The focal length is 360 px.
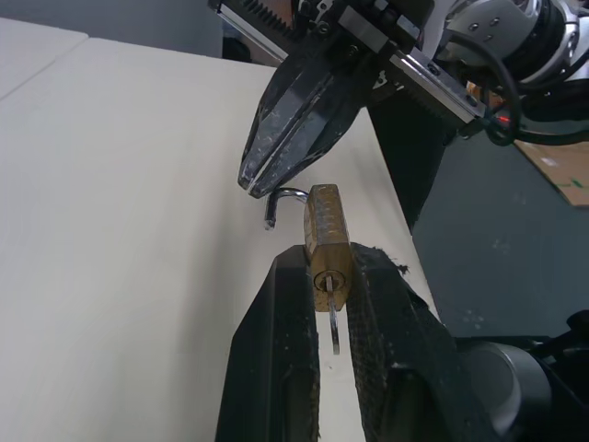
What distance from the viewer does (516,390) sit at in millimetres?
322

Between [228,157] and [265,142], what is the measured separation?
229mm

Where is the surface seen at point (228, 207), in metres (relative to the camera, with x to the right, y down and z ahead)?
(-0.051, -0.011, 0.284)

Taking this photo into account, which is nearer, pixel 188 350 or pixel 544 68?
pixel 188 350

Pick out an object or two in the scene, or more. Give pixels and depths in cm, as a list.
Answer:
- small golden-yellow brass padlock (326, 241): 8.6 cm

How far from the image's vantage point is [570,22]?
236 mm

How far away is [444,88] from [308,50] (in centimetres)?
5.1

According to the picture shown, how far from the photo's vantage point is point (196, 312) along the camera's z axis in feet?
0.693

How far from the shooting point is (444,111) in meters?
0.136

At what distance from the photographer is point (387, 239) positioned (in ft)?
0.949

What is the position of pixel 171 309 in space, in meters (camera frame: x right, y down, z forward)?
(-0.071, 0.051, 0.210)

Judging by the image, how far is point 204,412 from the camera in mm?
173

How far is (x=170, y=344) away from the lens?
0.195m

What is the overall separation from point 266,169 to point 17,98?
1.242ft

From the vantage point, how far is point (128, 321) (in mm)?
200

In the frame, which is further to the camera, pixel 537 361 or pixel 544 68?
pixel 537 361

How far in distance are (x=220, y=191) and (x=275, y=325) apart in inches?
9.54

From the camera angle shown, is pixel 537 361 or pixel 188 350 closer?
pixel 188 350
